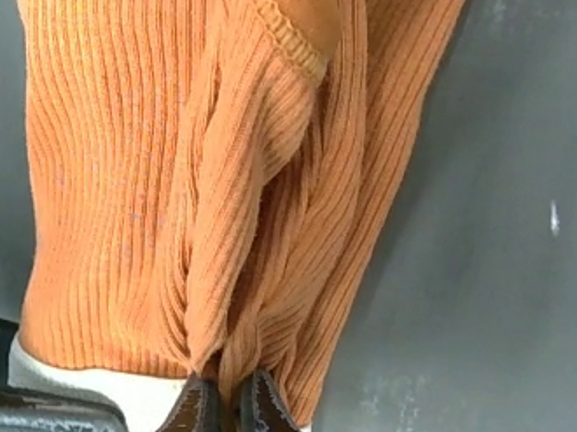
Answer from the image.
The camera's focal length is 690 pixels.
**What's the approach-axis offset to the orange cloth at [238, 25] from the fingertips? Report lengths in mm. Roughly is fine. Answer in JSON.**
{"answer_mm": 17}

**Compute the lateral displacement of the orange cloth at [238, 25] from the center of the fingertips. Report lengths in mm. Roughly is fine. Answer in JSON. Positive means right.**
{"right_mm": 2}

